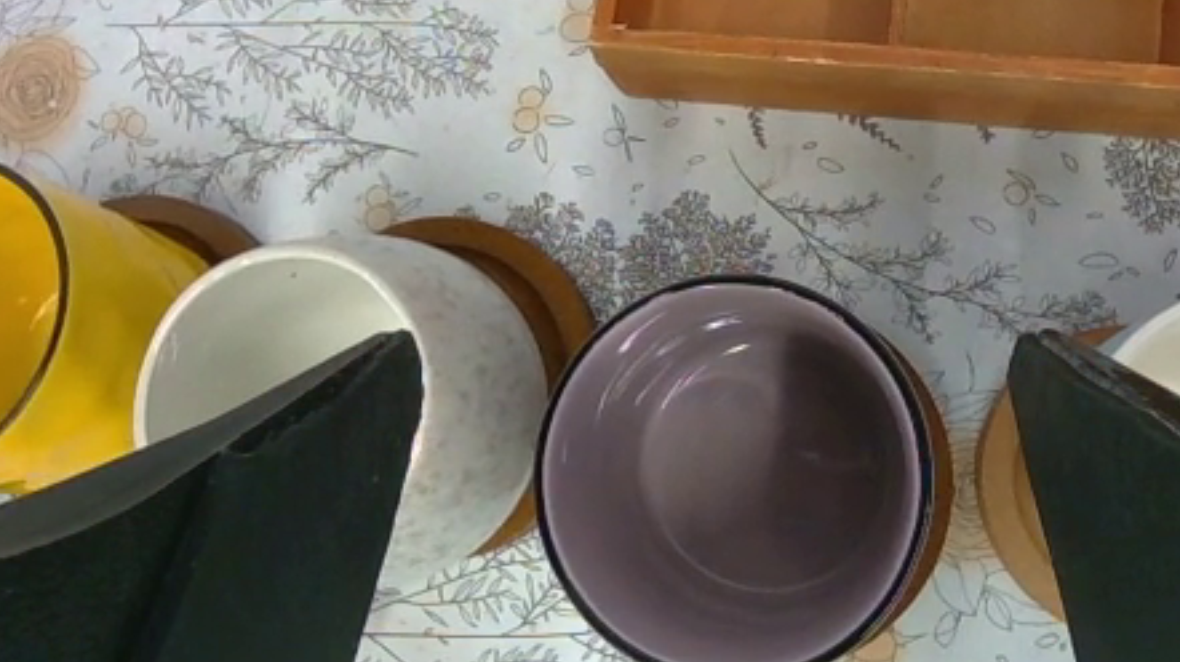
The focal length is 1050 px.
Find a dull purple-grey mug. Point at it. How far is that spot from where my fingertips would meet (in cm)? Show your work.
Where the fingertips would meet: at (714, 359), depth ≈ 14.9 cm
Dull purple-grey mug: at (738, 457), depth ≈ 31.3 cm
Ahead = object depth - fingertip depth = 31.3 - 14.9 = 16.4 cm
Right of the fingertips ≈ 0.6 cm
Down from the fingertips ≈ 5.0 cm
Distance = √(ahead² + right² + down²) = √(16.4² + 0.6² + 5.0²) = 17.2 cm
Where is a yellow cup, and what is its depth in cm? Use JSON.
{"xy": [12, 302], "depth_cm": 32.8}
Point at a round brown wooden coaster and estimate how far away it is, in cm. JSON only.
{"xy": [540, 289], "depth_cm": 33.1}
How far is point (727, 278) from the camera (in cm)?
23.7
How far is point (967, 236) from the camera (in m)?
0.33
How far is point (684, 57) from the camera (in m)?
0.30
